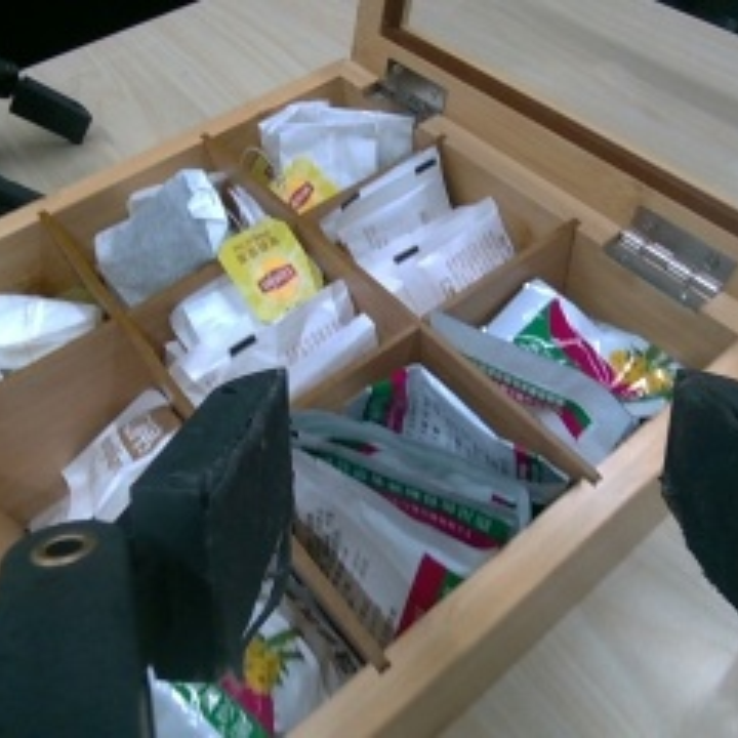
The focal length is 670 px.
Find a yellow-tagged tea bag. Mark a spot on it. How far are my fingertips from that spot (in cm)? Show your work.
Where the fingertips would meet: at (472, 407), depth ≈ 11.2 cm
Yellow-tagged tea bag: at (275, 272), depth ≈ 23.3 cm
Forward = object depth - fingertip depth = 23.3 - 11.2 = 12.1 cm
Right of the fingertips ≈ -5.9 cm
Down from the fingertips ≈ -4.0 cm
Total distance = sqrt(forward^2 + right^2 + down^2) = sqrt(12.1^2 + (-5.9)^2 + (-4.0)^2) = 14.0 cm
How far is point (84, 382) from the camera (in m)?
0.222
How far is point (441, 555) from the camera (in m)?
0.167
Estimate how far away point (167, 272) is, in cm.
23.4
